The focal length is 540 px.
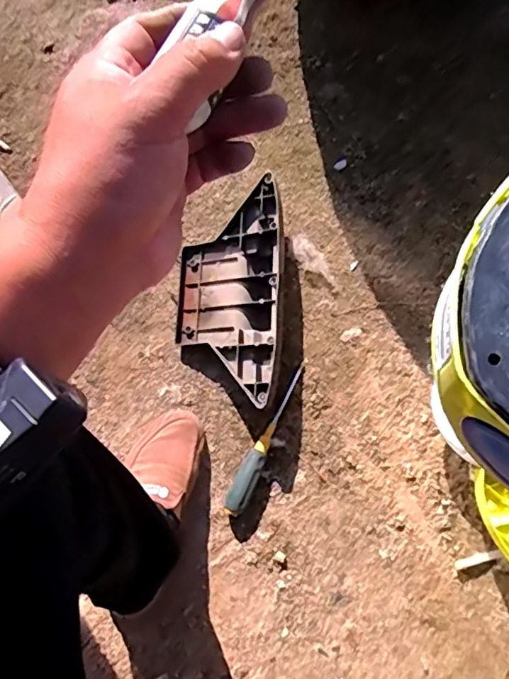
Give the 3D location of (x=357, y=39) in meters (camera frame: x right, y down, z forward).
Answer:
(0.166, -0.484, 0.868)

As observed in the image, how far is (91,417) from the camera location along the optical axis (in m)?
0.763

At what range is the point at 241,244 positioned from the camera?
0.776 meters

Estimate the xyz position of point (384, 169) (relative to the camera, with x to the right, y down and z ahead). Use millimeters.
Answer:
(201, -262, 832)

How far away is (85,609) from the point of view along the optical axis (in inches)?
27.63

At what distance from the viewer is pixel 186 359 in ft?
2.565

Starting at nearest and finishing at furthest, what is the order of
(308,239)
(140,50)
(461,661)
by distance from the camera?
(140,50) < (461,661) < (308,239)

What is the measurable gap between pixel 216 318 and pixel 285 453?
8.38 inches

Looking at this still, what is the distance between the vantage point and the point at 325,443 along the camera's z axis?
0.744 metres

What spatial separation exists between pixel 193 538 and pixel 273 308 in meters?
0.326

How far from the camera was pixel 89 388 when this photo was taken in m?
0.777

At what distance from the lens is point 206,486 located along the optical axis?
0.742 meters

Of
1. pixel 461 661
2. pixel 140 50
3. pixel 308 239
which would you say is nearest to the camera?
pixel 140 50

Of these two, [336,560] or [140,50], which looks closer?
[140,50]

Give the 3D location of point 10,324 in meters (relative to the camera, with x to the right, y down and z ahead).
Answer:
(-0.102, -0.006, 0.225)

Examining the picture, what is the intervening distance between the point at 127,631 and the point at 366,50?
919 millimetres

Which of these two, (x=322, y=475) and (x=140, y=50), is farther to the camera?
(x=322, y=475)

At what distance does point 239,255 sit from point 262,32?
1.285 feet

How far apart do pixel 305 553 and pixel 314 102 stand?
67.7 cm

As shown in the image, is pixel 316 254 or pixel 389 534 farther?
pixel 316 254

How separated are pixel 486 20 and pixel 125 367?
79.7cm

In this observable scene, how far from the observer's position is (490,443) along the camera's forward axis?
0.361 meters

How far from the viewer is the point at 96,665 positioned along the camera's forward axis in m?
0.687
